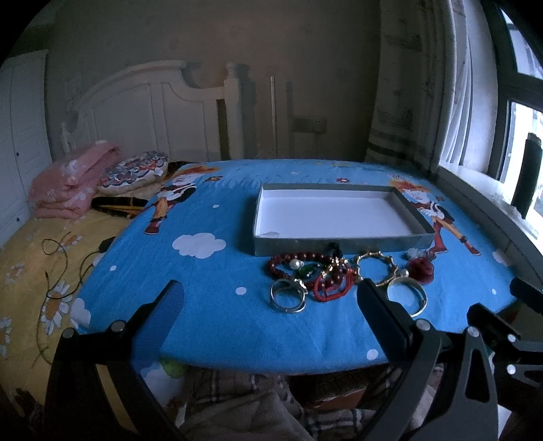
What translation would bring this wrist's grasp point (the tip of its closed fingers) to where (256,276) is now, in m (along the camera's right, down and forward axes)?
(-0.019, 0.031, 0.126)

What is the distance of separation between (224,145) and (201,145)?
132 millimetres

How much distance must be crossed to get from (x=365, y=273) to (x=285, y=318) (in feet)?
0.404

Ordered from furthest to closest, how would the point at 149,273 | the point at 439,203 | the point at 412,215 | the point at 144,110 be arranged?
the point at 144,110, the point at 439,203, the point at 412,215, the point at 149,273

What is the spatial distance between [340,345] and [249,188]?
376mm

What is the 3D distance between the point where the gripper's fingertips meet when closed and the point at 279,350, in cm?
9.8

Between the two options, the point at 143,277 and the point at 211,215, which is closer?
the point at 143,277

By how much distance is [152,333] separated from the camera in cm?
6.9

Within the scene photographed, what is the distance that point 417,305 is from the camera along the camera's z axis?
0.198 m

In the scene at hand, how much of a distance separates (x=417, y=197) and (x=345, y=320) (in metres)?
0.411

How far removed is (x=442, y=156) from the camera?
19.82 inches

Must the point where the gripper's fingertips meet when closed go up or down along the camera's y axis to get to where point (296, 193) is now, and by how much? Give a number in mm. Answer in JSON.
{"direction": "up", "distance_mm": 94}

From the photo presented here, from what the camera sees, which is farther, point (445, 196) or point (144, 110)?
point (144, 110)

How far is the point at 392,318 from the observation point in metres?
0.068

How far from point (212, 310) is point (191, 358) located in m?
0.062

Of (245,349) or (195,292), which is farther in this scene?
(195,292)

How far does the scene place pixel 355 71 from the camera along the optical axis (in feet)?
2.612

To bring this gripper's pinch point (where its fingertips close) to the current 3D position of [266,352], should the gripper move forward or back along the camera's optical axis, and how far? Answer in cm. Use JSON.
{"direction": "forward", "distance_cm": 4.2}

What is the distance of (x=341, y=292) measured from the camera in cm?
22.6

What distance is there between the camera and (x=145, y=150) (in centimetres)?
104.3

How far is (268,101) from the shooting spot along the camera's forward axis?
36.87 inches

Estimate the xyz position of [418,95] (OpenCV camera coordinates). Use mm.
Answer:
(570, -495, 546)

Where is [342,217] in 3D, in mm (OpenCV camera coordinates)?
(127, -11, 358)

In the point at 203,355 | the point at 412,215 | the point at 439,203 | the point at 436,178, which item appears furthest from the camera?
the point at 436,178

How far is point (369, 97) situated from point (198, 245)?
108.5 cm

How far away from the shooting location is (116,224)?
67.0 centimetres

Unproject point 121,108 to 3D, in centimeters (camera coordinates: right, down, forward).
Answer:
(-90.6, -69.8, 88.3)
